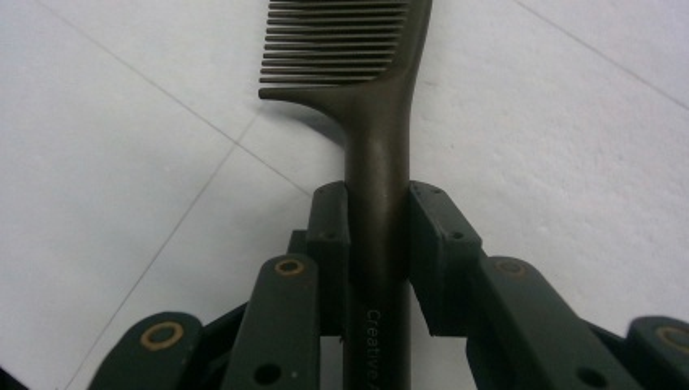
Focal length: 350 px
Q: How much larger is the depth of the surface at (436, 46) than that of the comb at pixel (379, 153)? Use centimeters. Leave out the unit.
A: 3.0
Q: Answer this for the image: the surface at (468, 150) closer to the camera than the surface at (314, 54)?
A: No.
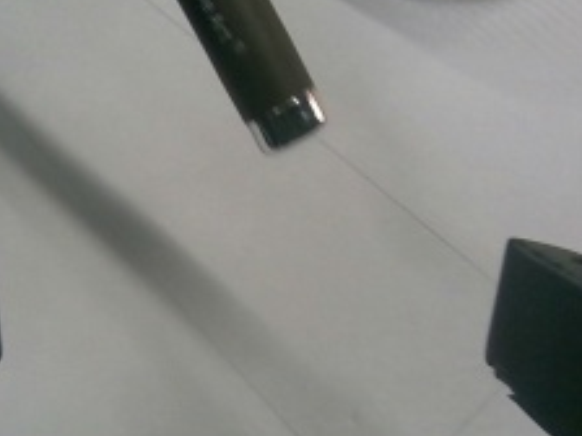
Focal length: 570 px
Q: How much larger is the depth of the surface at (365, 136) than that of the surface at (63, 214)? Use centimeters. Leave out the unit.
A: 3.7
